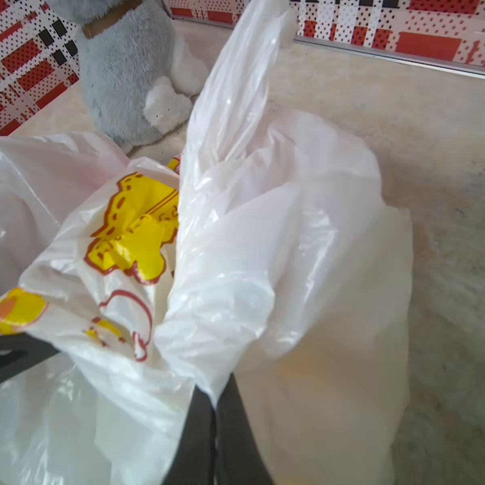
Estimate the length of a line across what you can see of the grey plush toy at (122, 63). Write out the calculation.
Real span ≈ 13.8 cm
Opposite edges: (79, 79), (185, 41)
Apparent span = sqrt((185 - 79)^2 + (79 - 41)^2) = 113 px
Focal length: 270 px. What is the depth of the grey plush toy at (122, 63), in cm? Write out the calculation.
Distance = focal length * real span / apparent span = 270 * 13.8 / 113 = 33.0 cm
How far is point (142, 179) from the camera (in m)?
0.156
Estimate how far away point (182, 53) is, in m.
0.344
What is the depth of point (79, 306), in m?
0.124
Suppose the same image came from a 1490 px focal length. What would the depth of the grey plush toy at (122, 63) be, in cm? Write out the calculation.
Distance = focal length * real span / apparent span = 1490 * 13.8 / 113 = 182.0 cm
